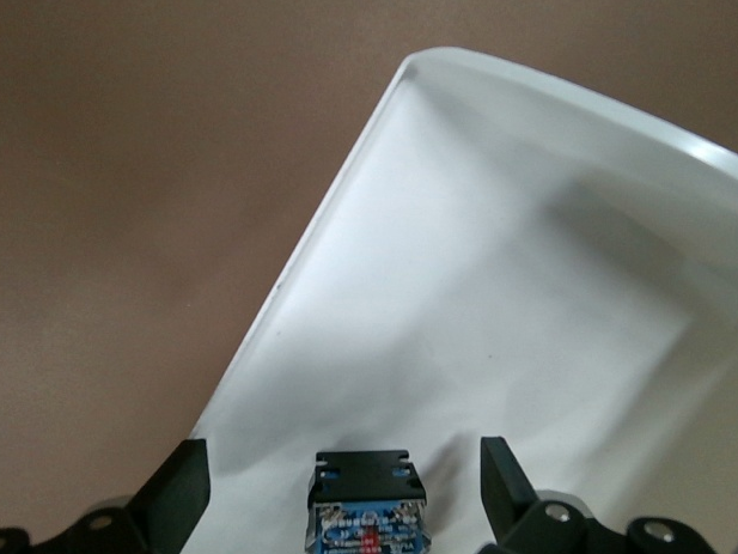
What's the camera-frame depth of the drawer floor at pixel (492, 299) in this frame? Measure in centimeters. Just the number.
15.7

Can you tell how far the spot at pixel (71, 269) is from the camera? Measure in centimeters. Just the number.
34.8

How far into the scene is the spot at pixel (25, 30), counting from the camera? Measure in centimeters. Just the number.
31.8

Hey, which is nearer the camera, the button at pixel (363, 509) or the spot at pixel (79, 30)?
button at pixel (363, 509)

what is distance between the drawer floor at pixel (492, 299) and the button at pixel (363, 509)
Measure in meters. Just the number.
0.078

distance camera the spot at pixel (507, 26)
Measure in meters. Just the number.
0.347

